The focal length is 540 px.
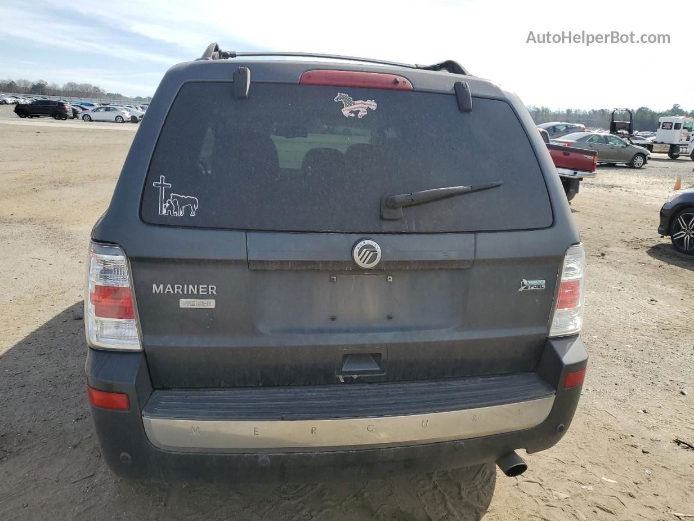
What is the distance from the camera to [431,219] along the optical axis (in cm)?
234

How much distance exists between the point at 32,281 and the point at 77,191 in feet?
22.9

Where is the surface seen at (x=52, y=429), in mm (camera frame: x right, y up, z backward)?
(-1928, -1106, -3521)

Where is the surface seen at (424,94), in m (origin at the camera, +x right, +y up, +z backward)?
(0.36, 0.77, -2.49)

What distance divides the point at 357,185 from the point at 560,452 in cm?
242

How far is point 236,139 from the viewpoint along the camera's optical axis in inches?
90.0

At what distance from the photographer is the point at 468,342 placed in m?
2.43

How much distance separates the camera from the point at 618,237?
10620 mm

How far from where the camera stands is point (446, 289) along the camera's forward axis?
2385 millimetres

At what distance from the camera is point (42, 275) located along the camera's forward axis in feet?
21.8

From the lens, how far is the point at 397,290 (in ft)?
7.68

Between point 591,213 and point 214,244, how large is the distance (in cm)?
1327

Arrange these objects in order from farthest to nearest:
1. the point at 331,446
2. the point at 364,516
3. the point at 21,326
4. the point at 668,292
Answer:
1. the point at 668,292
2. the point at 21,326
3. the point at 364,516
4. the point at 331,446

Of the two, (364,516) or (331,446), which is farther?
(364,516)

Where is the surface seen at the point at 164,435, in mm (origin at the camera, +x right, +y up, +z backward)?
(-732, -701, -2150)

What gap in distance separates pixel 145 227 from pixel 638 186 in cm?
2171

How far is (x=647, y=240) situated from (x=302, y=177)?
10.0 m

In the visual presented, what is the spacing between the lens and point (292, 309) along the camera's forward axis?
89.3 inches

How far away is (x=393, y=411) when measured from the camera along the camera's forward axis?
2239 millimetres

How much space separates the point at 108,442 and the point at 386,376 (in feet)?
3.95

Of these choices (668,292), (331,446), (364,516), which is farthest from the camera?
(668,292)

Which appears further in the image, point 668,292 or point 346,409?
point 668,292
